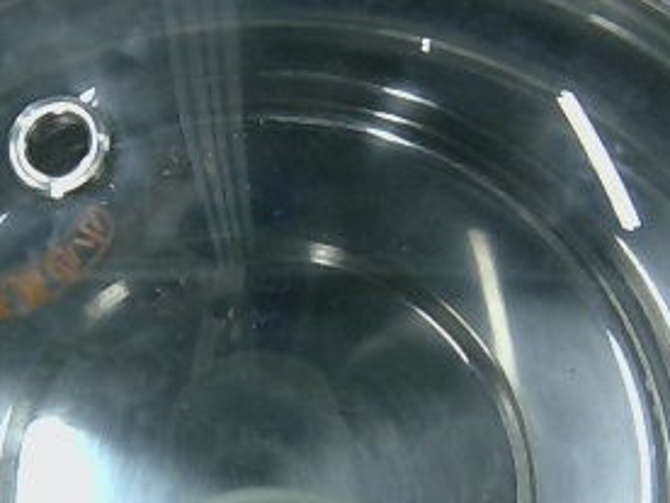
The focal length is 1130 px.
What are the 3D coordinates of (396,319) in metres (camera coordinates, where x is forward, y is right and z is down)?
(0.278, 0.015, 0.017)

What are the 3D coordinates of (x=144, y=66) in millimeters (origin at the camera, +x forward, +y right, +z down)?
(207, -35, -34)

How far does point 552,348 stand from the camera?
0.269 m

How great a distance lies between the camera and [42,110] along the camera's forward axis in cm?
20.6

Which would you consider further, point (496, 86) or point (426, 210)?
point (426, 210)

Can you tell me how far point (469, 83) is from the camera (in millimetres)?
209

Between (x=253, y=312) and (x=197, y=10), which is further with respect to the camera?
(x=253, y=312)

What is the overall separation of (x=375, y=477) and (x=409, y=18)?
0.124 meters

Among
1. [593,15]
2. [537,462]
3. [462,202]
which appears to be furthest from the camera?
[537,462]

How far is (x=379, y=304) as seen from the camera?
27.7cm

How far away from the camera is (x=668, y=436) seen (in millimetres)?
254

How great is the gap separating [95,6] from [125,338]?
101 mm

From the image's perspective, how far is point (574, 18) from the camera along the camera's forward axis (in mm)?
195

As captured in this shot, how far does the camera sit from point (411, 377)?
0.279 metres

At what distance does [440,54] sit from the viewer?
0.205 meters

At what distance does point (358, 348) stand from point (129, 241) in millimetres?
63

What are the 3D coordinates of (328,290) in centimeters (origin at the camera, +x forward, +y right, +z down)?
(27.5, -0.2, 0.9)

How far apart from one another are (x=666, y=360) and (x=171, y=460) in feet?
0.390

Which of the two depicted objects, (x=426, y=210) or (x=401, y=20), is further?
(x=426, y=210)

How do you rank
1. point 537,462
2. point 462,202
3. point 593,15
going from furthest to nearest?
point 537,462 → point 462,202 → point 593,15

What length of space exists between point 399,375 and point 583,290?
0.050 meters

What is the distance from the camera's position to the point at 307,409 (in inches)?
11.03
